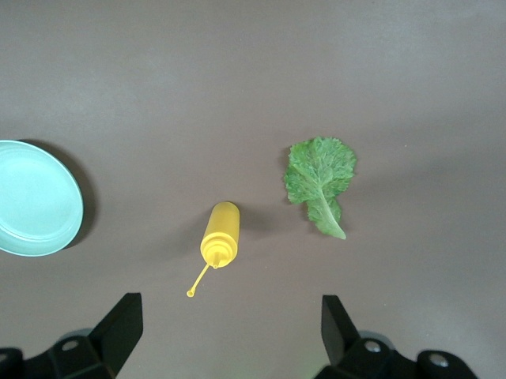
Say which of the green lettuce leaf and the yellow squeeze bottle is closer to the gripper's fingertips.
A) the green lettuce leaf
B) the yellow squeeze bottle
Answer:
B) the yellow squeeze bottle
